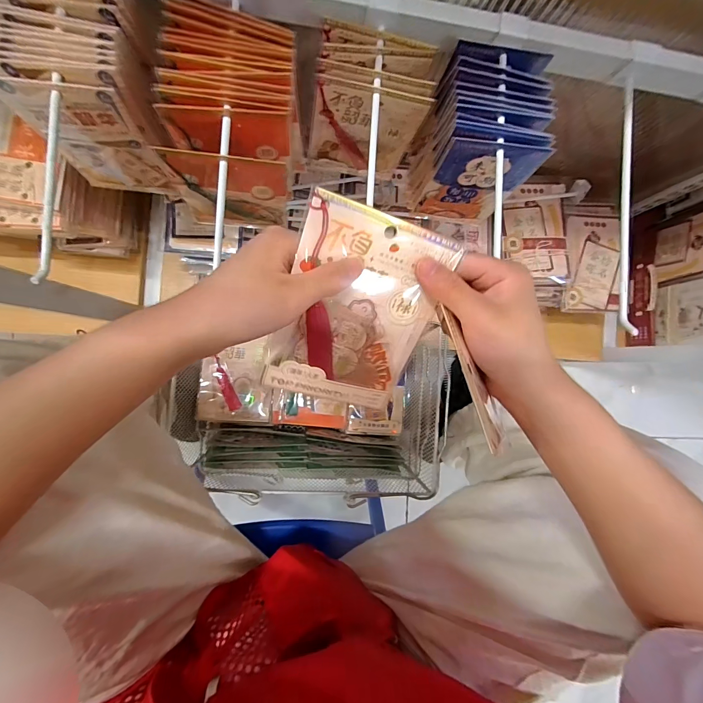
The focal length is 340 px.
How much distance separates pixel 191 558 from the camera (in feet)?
1.045

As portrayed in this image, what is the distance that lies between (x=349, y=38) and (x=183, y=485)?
1.495ft

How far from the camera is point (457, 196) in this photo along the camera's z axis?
370 millimetres

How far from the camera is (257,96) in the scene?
276mm

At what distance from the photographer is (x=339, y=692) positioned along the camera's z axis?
20.4 centimetres

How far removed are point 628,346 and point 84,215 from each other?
936mm

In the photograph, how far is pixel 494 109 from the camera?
303mm

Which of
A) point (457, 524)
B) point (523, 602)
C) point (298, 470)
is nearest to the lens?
point (523, 602)

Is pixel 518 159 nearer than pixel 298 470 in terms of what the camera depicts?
Yes

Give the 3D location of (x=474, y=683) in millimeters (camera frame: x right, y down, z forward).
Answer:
(106, 286, 295)

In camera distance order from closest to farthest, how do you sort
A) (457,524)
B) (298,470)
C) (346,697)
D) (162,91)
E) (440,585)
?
1. (346,697)
2. (162,91)
3. (440,585)
4. (457,524)
5. (298,470)

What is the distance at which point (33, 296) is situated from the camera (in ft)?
1.050

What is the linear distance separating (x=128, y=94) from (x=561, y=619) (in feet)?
1.811

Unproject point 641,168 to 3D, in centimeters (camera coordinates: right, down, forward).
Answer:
(51.7, -32.5, 61.0)

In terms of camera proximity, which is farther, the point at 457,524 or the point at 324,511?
the point at 324,511

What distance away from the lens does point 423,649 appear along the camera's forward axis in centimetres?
31.5

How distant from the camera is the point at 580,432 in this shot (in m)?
0.213

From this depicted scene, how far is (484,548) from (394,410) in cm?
25.1

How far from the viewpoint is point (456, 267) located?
223mm

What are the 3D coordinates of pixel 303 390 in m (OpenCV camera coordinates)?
(-0.036, 0.029, 0.253)

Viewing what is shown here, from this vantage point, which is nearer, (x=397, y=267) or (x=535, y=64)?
(x=397, y=267)

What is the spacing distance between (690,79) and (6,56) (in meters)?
0.585

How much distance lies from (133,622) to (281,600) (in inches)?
4.84
